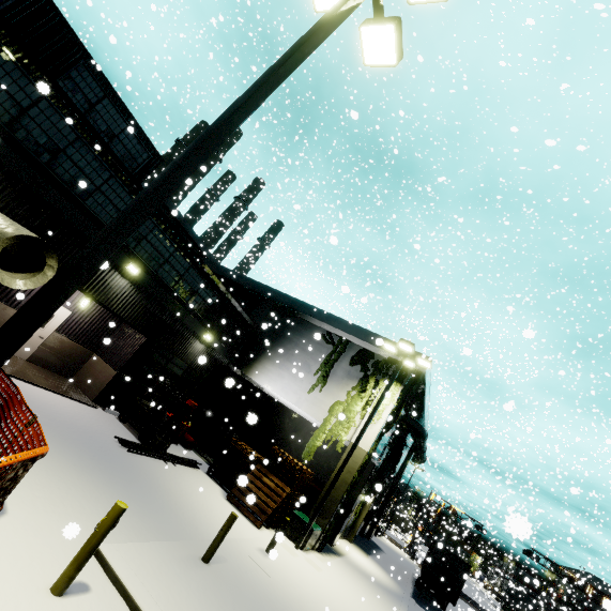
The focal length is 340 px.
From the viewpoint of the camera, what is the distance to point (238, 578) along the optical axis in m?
8.18

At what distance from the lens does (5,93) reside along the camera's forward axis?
9444 mm

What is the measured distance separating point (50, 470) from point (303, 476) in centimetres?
1042

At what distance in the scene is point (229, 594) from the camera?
23.8ft

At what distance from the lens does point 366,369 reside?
19.3m

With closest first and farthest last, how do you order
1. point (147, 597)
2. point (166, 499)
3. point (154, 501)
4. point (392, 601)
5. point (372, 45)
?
point (147, 597)
point (372, 45)
point (154, 501)
point (166, 499)
point (392, 601)

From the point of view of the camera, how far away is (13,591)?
433 cm

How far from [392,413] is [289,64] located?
52.8ft

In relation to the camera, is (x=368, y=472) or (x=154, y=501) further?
(x=368, y=472)

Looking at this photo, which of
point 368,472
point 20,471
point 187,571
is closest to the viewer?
point 20,471

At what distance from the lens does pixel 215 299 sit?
1829 cm

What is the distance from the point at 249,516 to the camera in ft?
44.4

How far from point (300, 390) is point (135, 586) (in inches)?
571

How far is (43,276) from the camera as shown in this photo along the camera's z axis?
6.85m

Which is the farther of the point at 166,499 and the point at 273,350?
the point at 273,350

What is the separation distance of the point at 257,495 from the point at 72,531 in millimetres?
11858

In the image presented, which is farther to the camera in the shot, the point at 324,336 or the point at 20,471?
the point at 324,336

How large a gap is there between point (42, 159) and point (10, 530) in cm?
1011

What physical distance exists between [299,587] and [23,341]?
431 inches

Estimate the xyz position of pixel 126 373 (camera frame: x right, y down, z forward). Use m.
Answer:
(-8.05, 3.12, 15.33)

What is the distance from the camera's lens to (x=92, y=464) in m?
9.16

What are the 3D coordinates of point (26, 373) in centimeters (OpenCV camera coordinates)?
(-1006, 250, 1226)

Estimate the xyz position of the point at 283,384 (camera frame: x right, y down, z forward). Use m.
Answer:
(-1.34, 4.78, 20.31)
